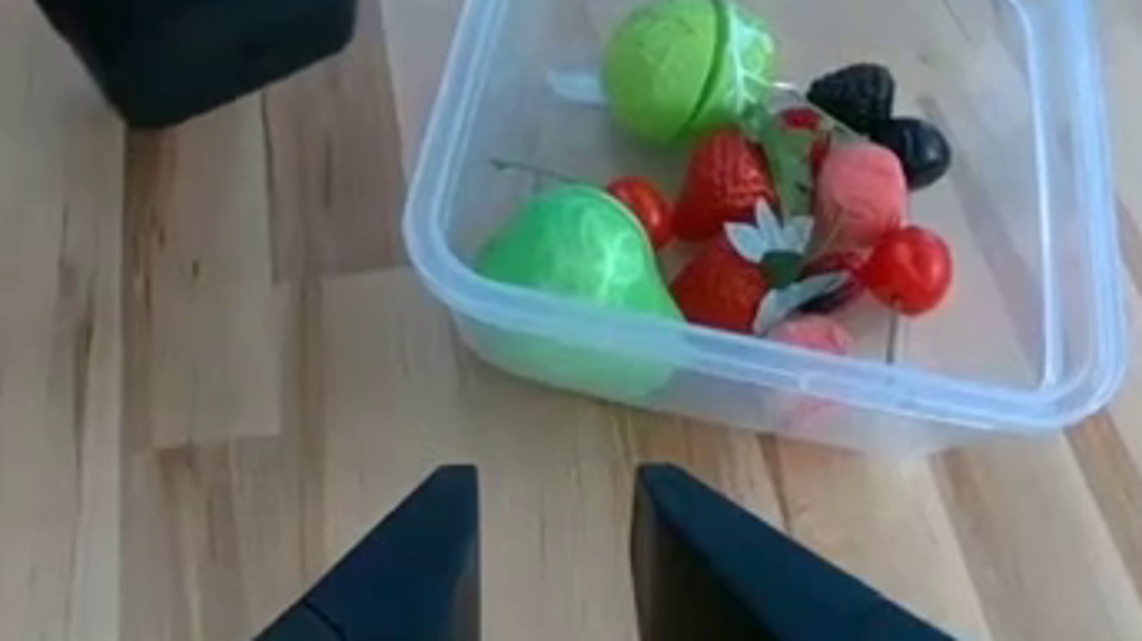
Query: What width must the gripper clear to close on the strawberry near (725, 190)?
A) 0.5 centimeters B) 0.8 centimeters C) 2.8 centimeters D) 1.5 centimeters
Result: C
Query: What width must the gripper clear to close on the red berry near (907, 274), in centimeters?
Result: 2.3 centimeters
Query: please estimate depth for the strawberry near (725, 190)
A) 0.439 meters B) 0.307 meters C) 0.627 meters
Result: B
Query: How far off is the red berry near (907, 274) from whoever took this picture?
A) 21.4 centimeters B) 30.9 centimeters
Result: B
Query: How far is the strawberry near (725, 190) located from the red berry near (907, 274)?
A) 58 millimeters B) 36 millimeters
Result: A
